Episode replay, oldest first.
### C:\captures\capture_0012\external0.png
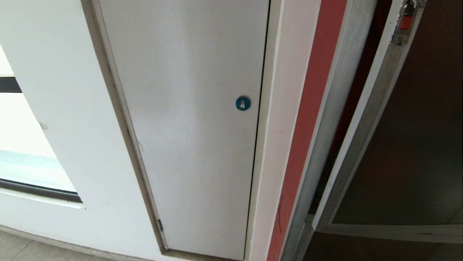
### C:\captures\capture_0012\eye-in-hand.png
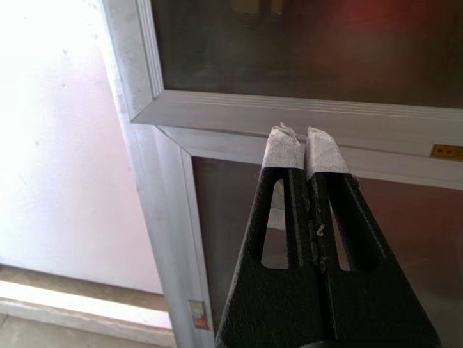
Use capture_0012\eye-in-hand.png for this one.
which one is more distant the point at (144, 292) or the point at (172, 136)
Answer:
Of the point at (144, 292) and the point at (172, 136), the camera is farther from the point at (144, 292).
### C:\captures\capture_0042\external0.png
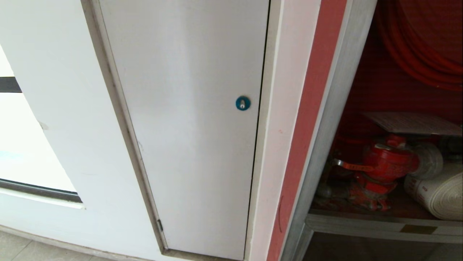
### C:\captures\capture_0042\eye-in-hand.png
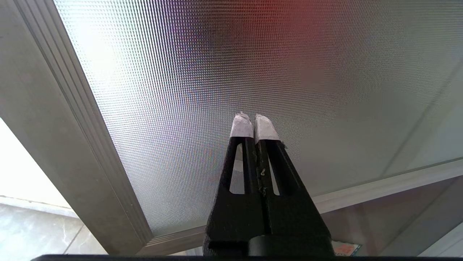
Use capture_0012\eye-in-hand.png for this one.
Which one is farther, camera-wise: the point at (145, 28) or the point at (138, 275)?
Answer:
Seen from the camera, of the point at (145, 28) and the point at (138, 275) the further one is the point at (138, 275).
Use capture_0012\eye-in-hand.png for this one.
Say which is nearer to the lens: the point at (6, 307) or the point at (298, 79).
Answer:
Comparing the point at (6, 307) with the point at (298, 79), the nearer to the camera is the point at (298, 79).
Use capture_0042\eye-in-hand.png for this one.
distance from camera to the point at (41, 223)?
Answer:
The point at (41, 223) lies at roughly 119 cm from the camera.
